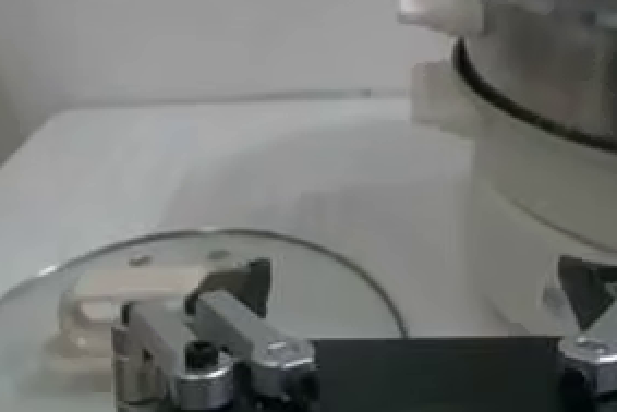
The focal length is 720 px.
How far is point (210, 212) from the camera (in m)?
0.559
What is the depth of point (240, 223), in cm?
54.4
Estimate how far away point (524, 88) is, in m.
0.352
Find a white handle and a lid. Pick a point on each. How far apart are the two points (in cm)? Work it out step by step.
White handle: pixel (439, 3), depth ≈ 38.0 cm
Lid: pixel (3, 400), depth ≈ 38.9 cm
Offset in the image plane ≈ 32.1 cm
Depth offset = 38.9 - 38.0 = 0.9 cm
Straight-line distance = √(offset in the image plane² + depth offset²) = √(32.1² + 0.9²) = 32.1 cm
